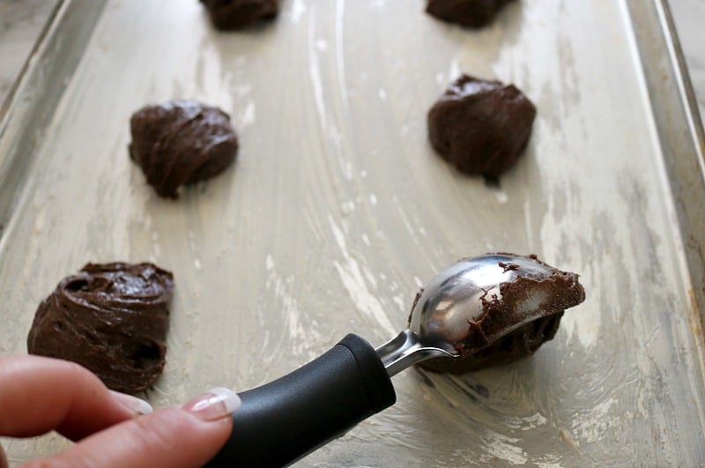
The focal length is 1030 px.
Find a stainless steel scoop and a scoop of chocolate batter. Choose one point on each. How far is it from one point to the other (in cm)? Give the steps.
Stainless steel scoop: pixel (466, 307), depth ~ 37.1 cm
Scoop of chocolate batter: pixel (498, 315), depth ~ 36.6 cm
Difference across the image ~ 1.1 cm
Depth difference = 37.1 - 36.6 = 0.5 cm
Distance = sqrt(difference across the image**2 + depth difference**2) = sqrt(1.1**2 + 0.5**2) = 1.2 cm
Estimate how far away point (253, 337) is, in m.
0.41
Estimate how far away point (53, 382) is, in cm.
31.3
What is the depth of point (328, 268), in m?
0.43
